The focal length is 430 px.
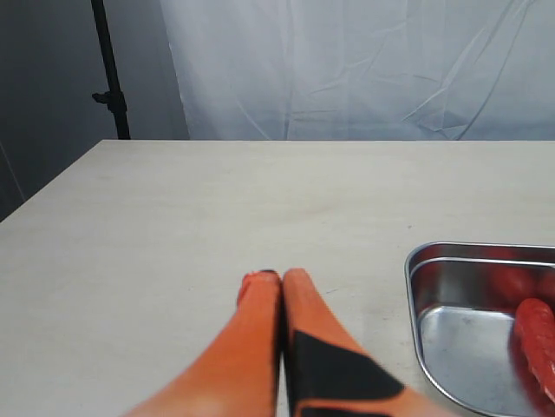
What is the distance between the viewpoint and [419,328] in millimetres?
351

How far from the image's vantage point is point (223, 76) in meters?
0.738

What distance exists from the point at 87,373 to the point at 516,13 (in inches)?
27.13

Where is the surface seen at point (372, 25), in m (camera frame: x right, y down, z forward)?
(0.146, -0.249, 0.654)

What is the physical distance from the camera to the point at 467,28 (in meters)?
0.636

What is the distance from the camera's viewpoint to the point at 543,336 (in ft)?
1.021

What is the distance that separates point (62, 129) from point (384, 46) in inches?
26.14

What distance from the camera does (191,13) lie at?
27.23 inches

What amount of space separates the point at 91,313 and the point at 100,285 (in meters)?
0.037

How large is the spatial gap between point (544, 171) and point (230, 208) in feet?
1.343

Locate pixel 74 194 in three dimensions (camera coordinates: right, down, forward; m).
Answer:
(-0.274, 0.007, 0.584)

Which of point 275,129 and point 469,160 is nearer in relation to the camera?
point 469,160

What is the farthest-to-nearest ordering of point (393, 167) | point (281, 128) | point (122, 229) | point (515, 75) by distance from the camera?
point (281, 128)
point (515, 75)
point (393, 167)
point (122, 229)

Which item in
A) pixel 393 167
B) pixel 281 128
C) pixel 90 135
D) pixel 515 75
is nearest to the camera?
pixel 393 167

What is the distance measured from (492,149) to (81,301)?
56.6 cm

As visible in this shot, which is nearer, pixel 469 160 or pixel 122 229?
pixel 122 229

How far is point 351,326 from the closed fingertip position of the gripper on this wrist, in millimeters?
265

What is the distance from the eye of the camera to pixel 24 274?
444 millimetres

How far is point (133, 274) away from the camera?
0.434 meters

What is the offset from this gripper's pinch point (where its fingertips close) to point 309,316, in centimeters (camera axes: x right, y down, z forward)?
(0.5, -0.5, -3.1)

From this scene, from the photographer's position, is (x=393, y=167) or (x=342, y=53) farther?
(x=342, y=53)

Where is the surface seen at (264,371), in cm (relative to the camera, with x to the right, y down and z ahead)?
(-0.2, 3.0, 7.0)

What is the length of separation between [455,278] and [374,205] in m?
0.169

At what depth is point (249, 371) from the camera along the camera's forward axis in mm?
70

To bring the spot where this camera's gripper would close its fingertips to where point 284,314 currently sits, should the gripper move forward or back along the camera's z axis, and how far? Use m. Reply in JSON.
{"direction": "back", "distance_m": 0.023}

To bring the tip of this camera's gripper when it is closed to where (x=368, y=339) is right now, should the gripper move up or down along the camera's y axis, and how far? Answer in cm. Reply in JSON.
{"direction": "down", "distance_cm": 9.0}

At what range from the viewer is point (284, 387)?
0.988 feet
